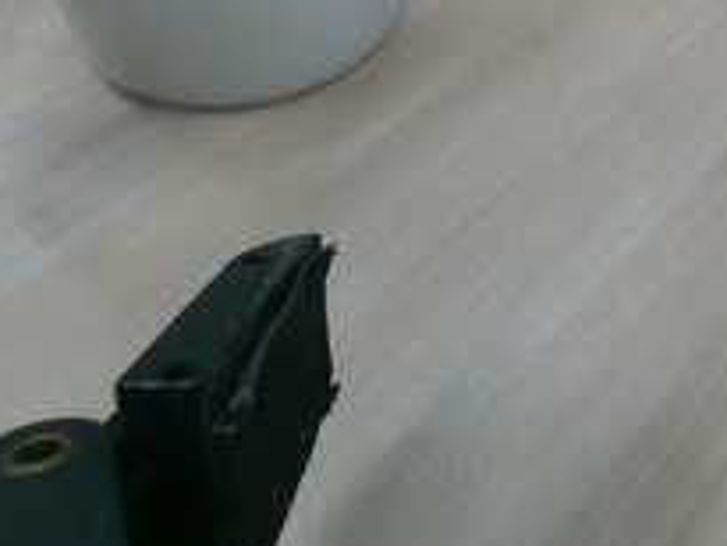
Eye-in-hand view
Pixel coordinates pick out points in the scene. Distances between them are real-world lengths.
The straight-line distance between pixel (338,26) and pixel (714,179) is 8.6 centimetres.
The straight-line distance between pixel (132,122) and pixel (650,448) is 12.6 centimetres.
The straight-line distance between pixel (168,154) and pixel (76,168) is 1.8 centimetres.
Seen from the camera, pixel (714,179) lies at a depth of 14.8 centimetres.
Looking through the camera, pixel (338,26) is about 16.5 centimetres away.
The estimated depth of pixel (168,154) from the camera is 16.9 centimetres.
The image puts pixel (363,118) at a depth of 16.8 centimetres.
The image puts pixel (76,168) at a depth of 17.0 centimetres.
